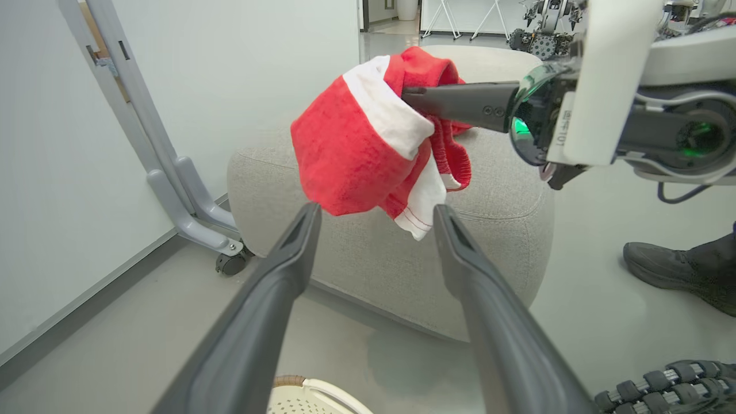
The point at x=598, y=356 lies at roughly 51.4 centimeters from the camera.
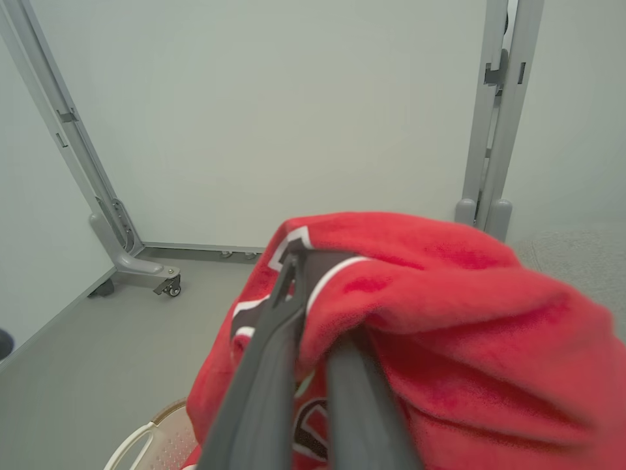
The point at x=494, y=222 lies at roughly 70.1 centimeters from the camera.
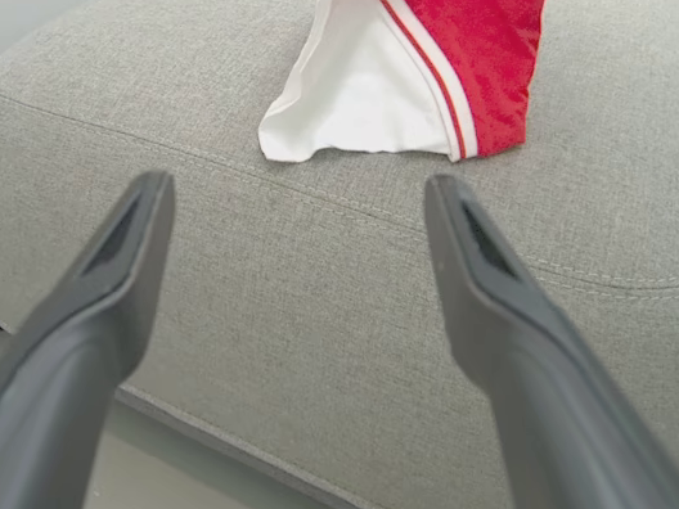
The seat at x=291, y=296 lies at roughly 36.2 centimeters from the camera.
